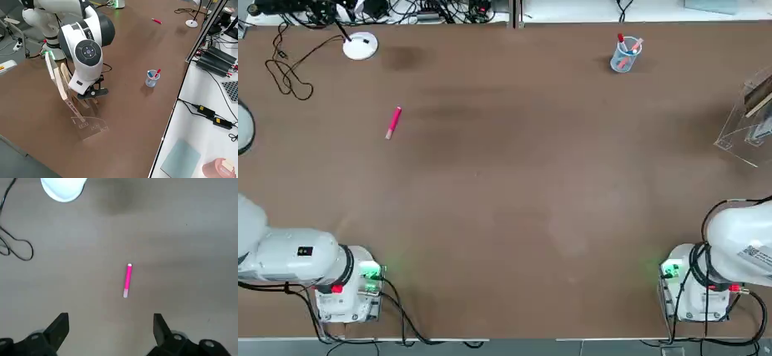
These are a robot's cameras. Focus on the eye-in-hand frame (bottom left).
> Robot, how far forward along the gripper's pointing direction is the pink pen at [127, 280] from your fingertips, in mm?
376
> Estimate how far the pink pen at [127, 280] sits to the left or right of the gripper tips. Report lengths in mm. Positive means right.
+30
